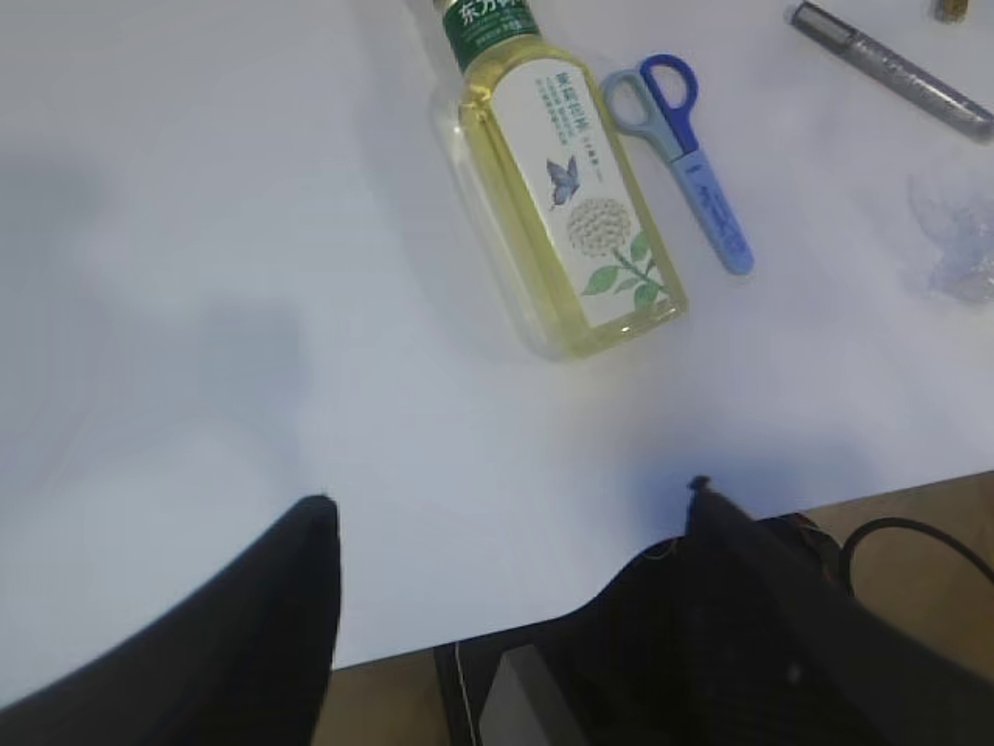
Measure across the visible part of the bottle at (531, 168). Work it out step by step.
True span ≈ 6.6 cm
Opposite edges: (484, 189), (615, 134)
Span in pixels = √((615 - 484)² + (189 - 134)²) = 142 px
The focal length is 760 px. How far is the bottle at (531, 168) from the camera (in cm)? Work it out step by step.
Distance from the camera = focal length · true span / span in pixels = 760 · 6.6 / 142 = 35.3 cm
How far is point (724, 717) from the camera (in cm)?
10.2
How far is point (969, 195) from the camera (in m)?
0.421
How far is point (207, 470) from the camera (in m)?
0.359
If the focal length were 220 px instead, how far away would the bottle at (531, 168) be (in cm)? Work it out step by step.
Distance from the camera = focal length · true span / span in pixels = 220 · 6.6 / 142 = 10.2 cm
